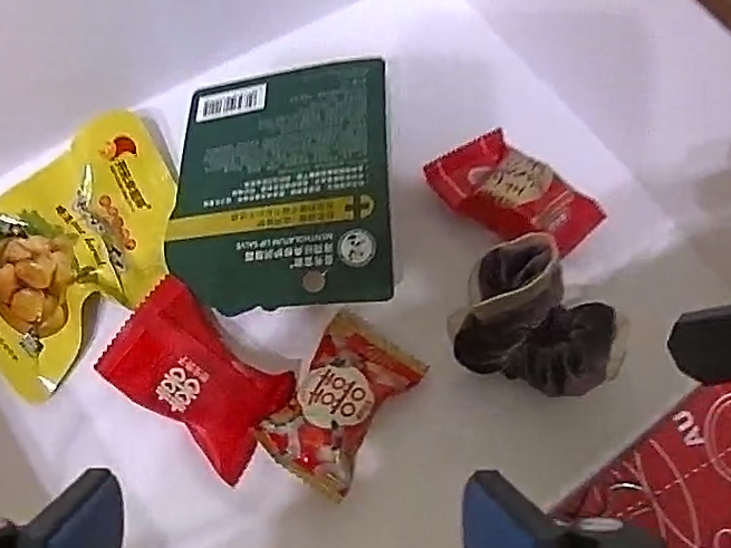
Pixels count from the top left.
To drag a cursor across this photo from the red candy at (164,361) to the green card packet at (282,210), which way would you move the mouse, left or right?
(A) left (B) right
(B) right

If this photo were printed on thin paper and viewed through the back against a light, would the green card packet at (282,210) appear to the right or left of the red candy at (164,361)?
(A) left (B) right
(A) left

